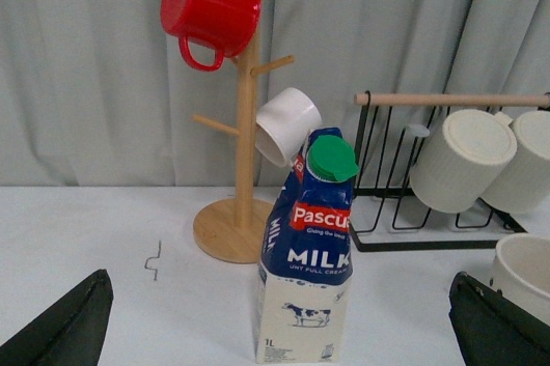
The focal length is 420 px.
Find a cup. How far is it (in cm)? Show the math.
Pixel: (211, 5)
Opposite edges: (161, 2), (254, 33)
Size in the image = sqrt((254 - 161)^2 + (33 - 2)^2) = 98 px
Physical size ≈ 8.9 cm
Depth = focal length * physical size / size in the image = 420 * 8.9 / 98 = 38.1 cm
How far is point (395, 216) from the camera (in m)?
0.541
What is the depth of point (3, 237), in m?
0.521
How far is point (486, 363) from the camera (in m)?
0.087
